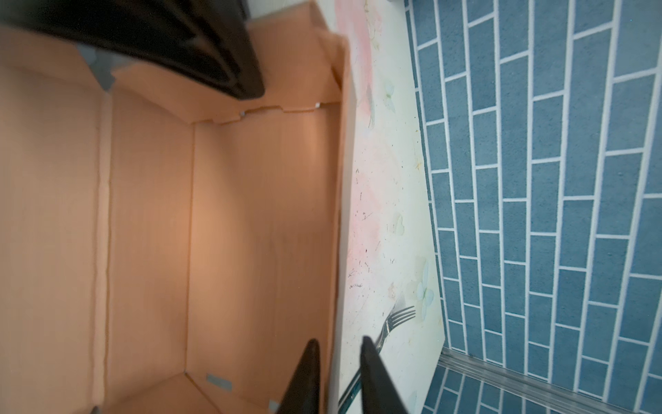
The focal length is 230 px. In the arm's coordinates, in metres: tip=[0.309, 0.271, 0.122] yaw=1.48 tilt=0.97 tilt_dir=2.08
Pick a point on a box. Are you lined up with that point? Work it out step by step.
Box: pixel (176, 193)
Where the gripper would land if lowered vertically: (242, 309)
Error right in the image ≈ -0.025 m
Error up in the image ≈ 0.065 m
Image right, in the arm's axes = (cos(yaw), sin(yaw)) = (cos(1.48), sin(1.48)) = (0.091, 0.996)
Image up, in the arm's axes = (-sin(yaw), cos(yaw)) = (-0.996, 0.091)
Move = error right × image right + error up × image up = -0.025 × (0.091, 0.996) + 0.065 × (-0.996, 0.091) = (-0.067, -0.019) m
Goal = tip + move = (0.309, 0.271) + (-0.067, -0.019) = (0.242, 0.252) m
Distance to move = √((-0.067)² + (-0.019)²) = 0.070 m
Lined up (within 0.02 m)? 0.070 ≥ 0.02, so no
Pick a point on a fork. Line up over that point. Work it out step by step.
Fork: pixel (398, 316)
Where the gripper would land if lowered vertically: (242, 309)
Error right in the image ≈ 0.300 m
Error up in the image ≈ -0.103 m
Image right, in the arm's axes = (cos(yaw), sin(yaw)) = (cos(1.48), sin(1.48)) = (0.091, 0.996)
Image up, in the arm's axes = (-sin(yaw), cos(yaw)) = (-0.996, 0.091)
Move = error right × image right + error up × image up = 0.300 × (0.091, 0.996) + (-0.103) × (-0.996, 0.091) = (0.130, 0.289) m
Goal = tip + move = (0.309, 0.271) + (0.130, 0.289) = (0.439, 0.560) m
Distance to move = √(0.130² + 0.289²) = 0.317 m
Lined up to begin with (within 0.02 m)? 0.317 ≥ 0.02, so no
